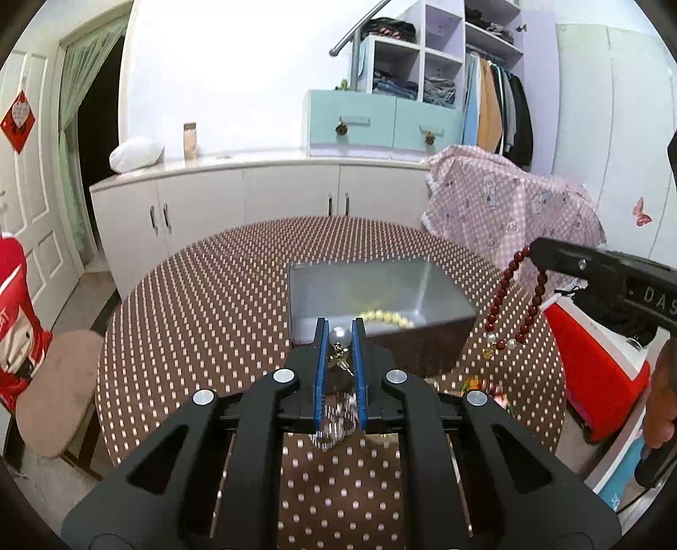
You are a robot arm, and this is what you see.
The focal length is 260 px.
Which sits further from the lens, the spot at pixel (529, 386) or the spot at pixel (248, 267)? the spot at pixel (248, 267)
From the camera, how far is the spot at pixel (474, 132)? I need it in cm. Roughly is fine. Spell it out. ninety-nine centimetres
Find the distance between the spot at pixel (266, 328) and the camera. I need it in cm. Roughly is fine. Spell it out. twenty-five centimetres
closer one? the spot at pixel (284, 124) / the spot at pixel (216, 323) the spot at pixel (216, 323)
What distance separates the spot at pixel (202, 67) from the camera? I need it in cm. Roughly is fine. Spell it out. ninety-five centimetres
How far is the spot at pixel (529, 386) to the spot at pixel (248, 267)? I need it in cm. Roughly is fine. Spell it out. thirty-seven centimetres
